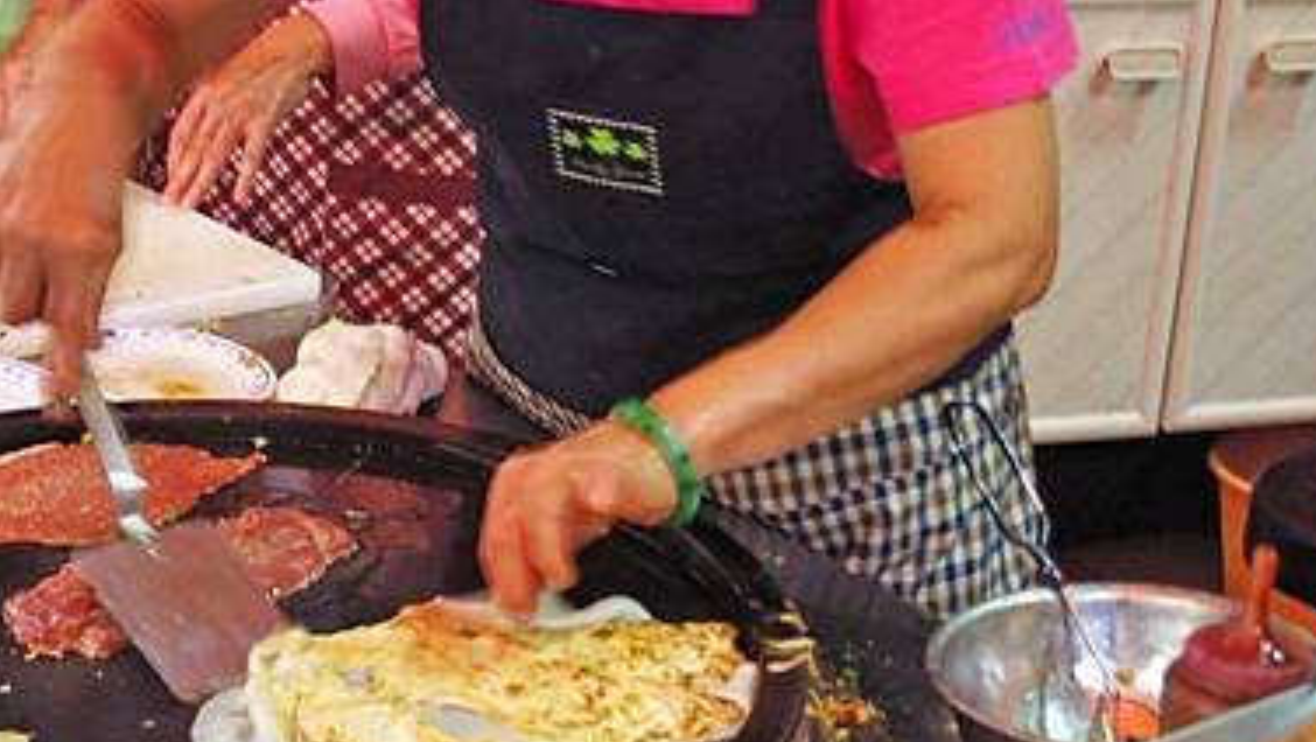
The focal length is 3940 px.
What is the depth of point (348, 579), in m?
2.359
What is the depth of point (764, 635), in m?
2.218
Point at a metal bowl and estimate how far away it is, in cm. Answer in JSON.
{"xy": [1055, 677], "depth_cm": 216.4}
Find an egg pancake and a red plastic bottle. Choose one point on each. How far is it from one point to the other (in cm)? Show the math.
Egg pancake: at (495, 694), depth ~ 217.0 cm
Red plastic bottle: at (1233, 659), depth ~ 196.9 cm
Difference across the image ~ 35.9 cm
Depth difference = 217.0 - 196.9 = 20.1 cm
Total distance = sqrt(difference across the image**2 + depth difference**2) = sqrt(35.9**2 + 20.1**2) = 41.1 cm
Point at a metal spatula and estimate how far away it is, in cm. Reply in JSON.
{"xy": [169, 579], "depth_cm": 227.7}
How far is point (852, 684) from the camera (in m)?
2.283
